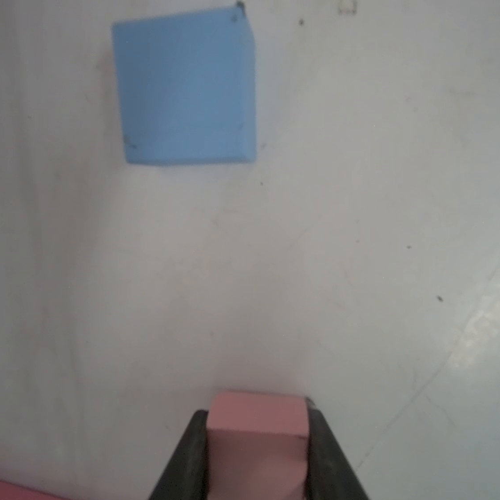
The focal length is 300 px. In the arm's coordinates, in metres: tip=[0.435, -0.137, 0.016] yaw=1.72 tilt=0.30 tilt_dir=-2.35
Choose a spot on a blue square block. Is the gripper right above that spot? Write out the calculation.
Blue square block: at (185, 58)
Going straight down, the gripper lands at: (257, 429)
Error right in the image ≈ -0.014 m
Error up in the image ≈ 0.096 m
Image right, in the arm's axes = (cos(yaw), sin(yaw)) = (cos(1.72), sin(1.72)) = (-0.149, 0.989)
Image up, in the arm's axes = (-sin(yaw), cos(yaw)) = (-0.989, -0.149)
Move = error right × image right + error up × image up = -0.014 × (-0.149, 0.989) + 0.096 × (-0.989, -0.149) = (-0.093, -0.028) m
Target = tip + move = (0.435, -0.137) + (-0.093, -0.028) = (0.342, -0.165) m
Distance to move = √((-0.093)² + (-0.028)²) = 0.097 m
Lined up (within 0.02 m)? 0.097 ≥ 0.02, so no
